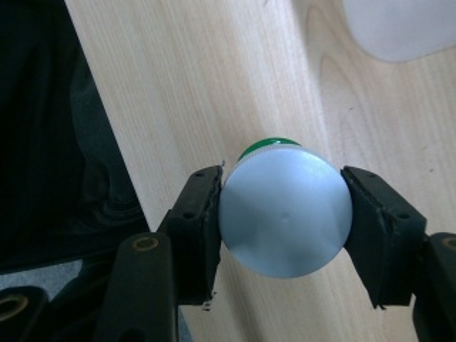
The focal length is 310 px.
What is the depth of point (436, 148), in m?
0.183
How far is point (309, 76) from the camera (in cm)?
18.0
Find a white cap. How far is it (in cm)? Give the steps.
Location: (284, 200)
Opposite edges: (285, 144), (285, 277)
Size in the image = 277 - 144 = 133 px
Actual size ≈ 3.6 cm
Distance = focal length · actual size / size in the image = 310 · 3.6 / 133 = 8.4 cm
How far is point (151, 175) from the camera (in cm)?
19.0
